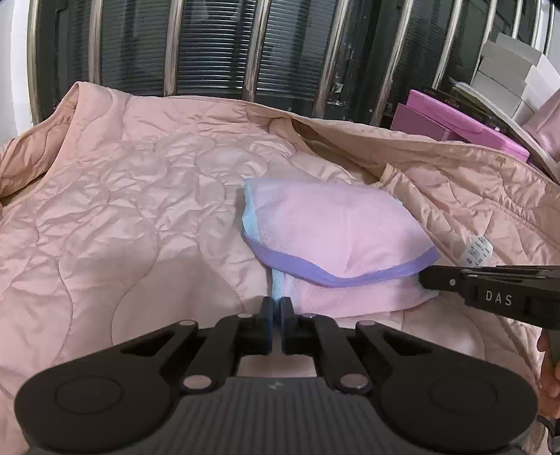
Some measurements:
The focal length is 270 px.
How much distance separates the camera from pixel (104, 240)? 17.8cm.
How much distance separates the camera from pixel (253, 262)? 19.1cm.
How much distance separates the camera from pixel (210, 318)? 14.9cm.
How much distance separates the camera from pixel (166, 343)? 7.3cm.
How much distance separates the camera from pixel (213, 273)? 17.7cm.
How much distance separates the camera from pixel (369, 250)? 18.6cm.
